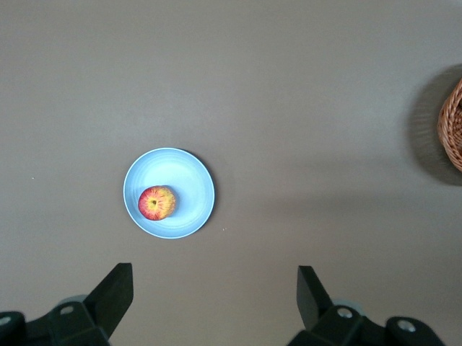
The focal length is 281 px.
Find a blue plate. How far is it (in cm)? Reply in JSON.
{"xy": [184, 180], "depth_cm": 61.3}
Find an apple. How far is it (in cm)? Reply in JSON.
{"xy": [157, 203], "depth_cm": 56.2}
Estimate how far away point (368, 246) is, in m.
0.610
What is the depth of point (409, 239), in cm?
60.3
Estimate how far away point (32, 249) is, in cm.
65.8
